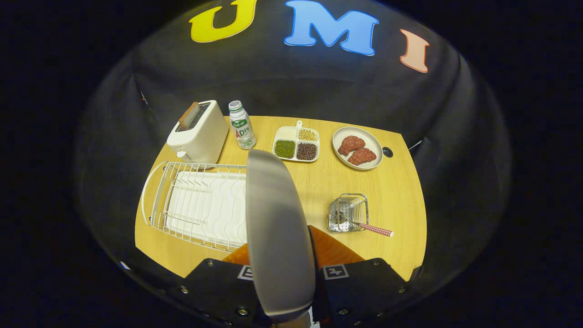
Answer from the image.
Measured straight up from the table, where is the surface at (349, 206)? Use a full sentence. The surface at (349, 206) is 1.0 in above the table.
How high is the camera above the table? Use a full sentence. The camera is 16.3 in above the table.
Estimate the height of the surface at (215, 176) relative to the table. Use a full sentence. The surface at (215, 176) is 0.6 in above the table.
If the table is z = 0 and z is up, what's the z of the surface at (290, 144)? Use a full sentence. Measured up from the table, the surface at (290, 144) is at 0.6 in.
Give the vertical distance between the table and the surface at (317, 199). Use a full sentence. Relative to the table, the height of the surface at (317, 199) is 0.0 in.
